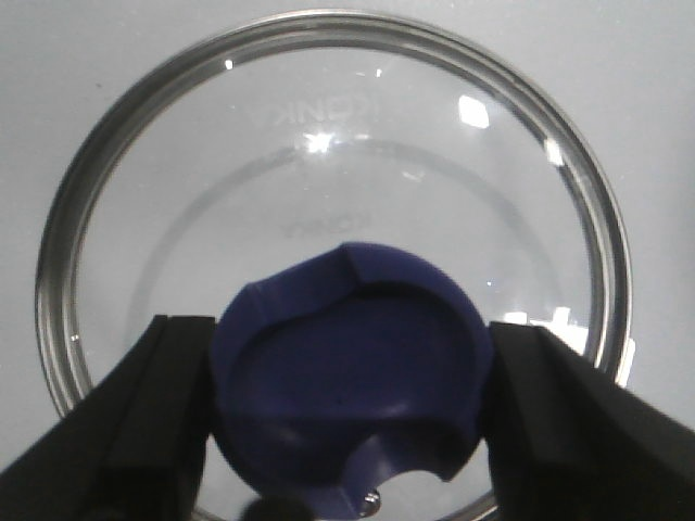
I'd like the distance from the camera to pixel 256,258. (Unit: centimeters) 20.6 centimeters
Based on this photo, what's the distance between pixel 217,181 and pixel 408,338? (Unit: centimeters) 13.2 centimeters
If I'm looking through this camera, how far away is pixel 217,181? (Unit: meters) 0.204 meters
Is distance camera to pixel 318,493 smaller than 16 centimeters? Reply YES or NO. YES
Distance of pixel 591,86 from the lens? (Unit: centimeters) 19.7 centimeters
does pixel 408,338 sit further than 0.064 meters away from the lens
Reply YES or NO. YES
